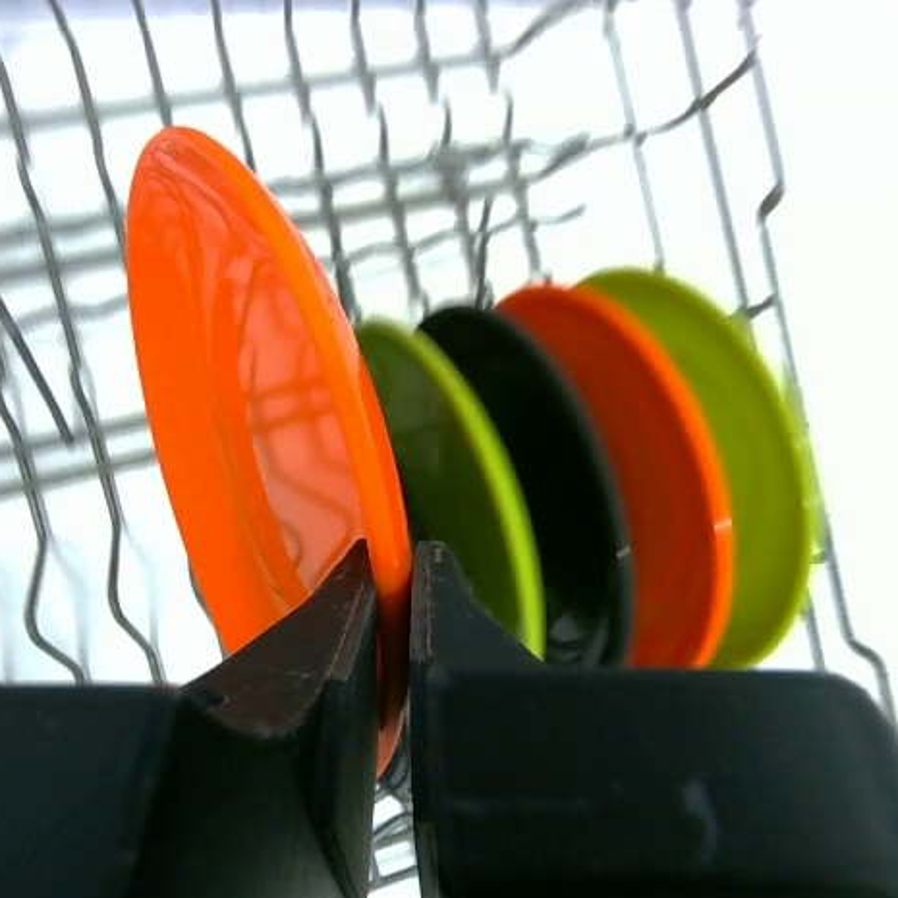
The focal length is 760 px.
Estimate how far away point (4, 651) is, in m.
0.295
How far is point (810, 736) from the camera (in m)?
0.033
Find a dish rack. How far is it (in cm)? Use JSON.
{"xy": [454, 149], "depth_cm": 32.6}
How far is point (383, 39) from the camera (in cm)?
31.8
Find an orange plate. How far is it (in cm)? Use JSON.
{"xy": [640, 400], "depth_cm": 21.4}
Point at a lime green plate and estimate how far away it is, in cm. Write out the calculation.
Pixel: (759, 439)
Opposite edges: (663, 275), (786, 631)
Size in pixels = sqrt((786 - 663)^2 + (631 - 275)^2) = 377 px
True size: about 11.4 cm
Depth = focal length * true size / size in pixels = 760 * 11.4 / 377 = 23.0 cm
